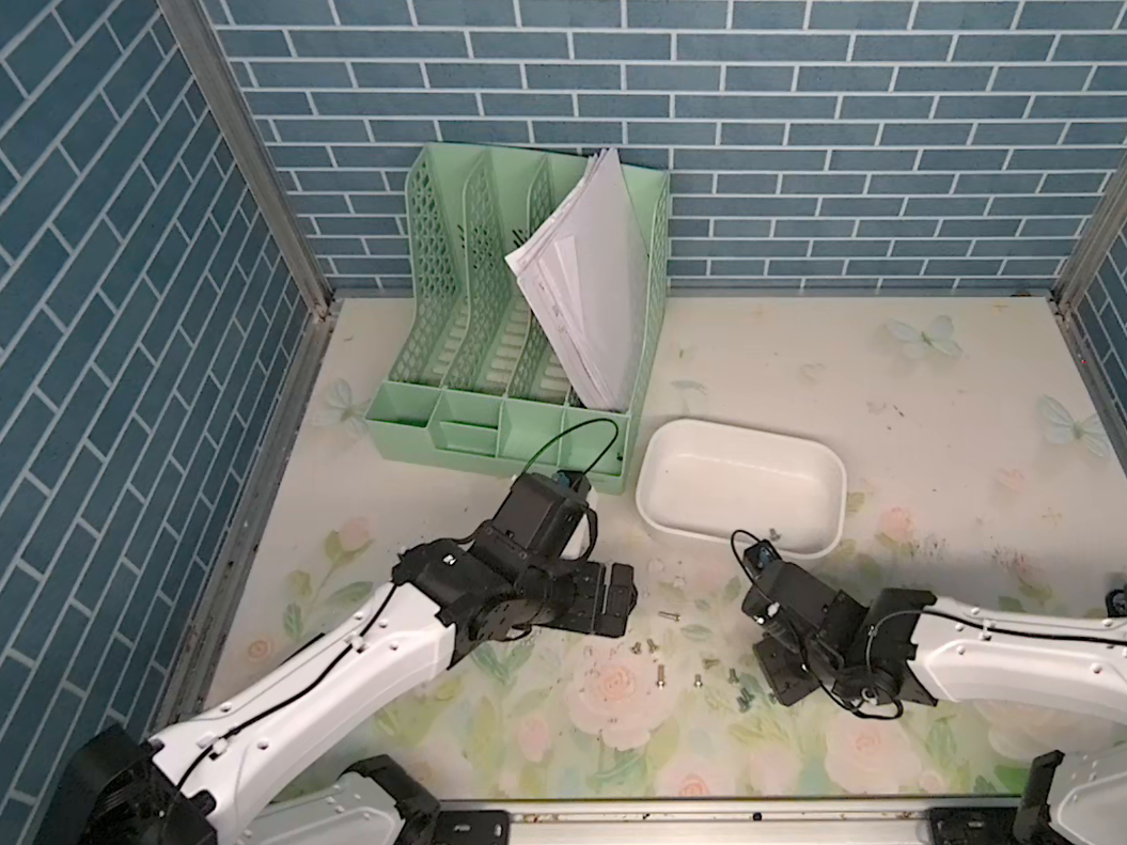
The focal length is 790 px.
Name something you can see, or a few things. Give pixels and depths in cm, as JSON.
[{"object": "white paper stack", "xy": [581, 271], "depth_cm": 92.3}]
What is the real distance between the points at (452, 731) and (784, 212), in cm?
79.7
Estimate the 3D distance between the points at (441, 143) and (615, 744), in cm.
76.8
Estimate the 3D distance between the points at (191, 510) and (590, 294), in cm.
54.0
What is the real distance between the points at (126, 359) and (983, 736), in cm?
98.1
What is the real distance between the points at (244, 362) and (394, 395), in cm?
21.6
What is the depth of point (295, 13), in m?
0.919
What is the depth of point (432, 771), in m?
0.801
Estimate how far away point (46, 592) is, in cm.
70.8
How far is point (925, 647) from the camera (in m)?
0.585
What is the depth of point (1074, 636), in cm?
51.8
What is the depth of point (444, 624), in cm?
54.3
